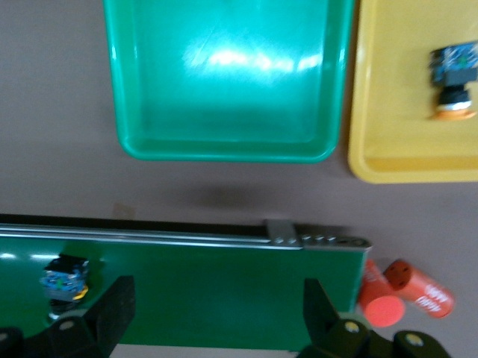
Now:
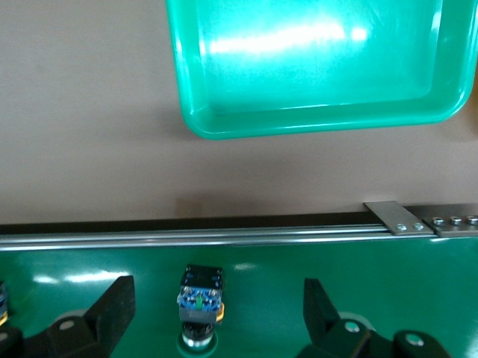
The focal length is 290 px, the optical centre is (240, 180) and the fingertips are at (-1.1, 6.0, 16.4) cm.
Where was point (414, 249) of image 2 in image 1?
[280, 257]
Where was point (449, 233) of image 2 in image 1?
[310, 247]
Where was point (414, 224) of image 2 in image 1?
[290, 238]
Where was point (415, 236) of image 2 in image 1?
[285, 247]
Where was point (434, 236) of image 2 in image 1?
[300, 248]
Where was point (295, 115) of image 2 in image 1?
[208, 147]
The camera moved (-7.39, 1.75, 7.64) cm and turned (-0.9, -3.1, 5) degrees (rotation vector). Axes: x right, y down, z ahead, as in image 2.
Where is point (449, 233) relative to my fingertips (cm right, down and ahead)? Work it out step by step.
In image 1: (310, 247)
Lens distortion: small
With the camera's turn undone = (310, 247) rotated by (0.9, 3.1, -5) degrees = (332, 236)
Shift in x = 332 - 449 = -117 px
Pixels from centre = 332 - 240 = 92 px
Depth = (focal length * move right - pixels from centre * move ahead) / shift = (290 * (-7.39) - 92 * 7.64) / (-117) = (-2143.1 - 702.88) / (-117) = -2845.98 / (-117) = 24.3 cm
Right of the camera ~ 17.7 cm
Down from the camera ~ 4.6 cm
From the fingertips = (right, down, depth) - fingertips = (17.7, 4.6, 24.3) - (-1.1, 6.0, 16.4) = (18.8, -1.4, 7.9) cm
If I closed now, would that point be between the fingertips? no
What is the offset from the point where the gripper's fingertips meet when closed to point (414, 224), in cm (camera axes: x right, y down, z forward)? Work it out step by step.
In image 1: (290, 238)
Lens distortion: small
With the camera's turn undone = (290, 238) rotated by (0.9, 3.1, -5) degrees = (311, 229)
Shift in x = 311 - 414 = -103 px
Pixels from centre = 311 - 240 = 71 px
Depth = (focal length * move right - pixels from centre * move ahead) / shift = (290 * (-7.39) - 71 * 7.64) / (-103) = (-2143.1 - 542.44) / (-103) = -2685.54 / (-103) = 26.1 cm
Right of the camera ~ 15.9 cm
Down from the camera ~ 4.0 cm
From the fingertips = (right, down, depth) - fingertips = (15.9, 4.0, 26.1) - (-1.1, 6.0, 16.4) = (17.0, -2.0, 9.7) cm
If I closed now, would that point be between the fingertips? no
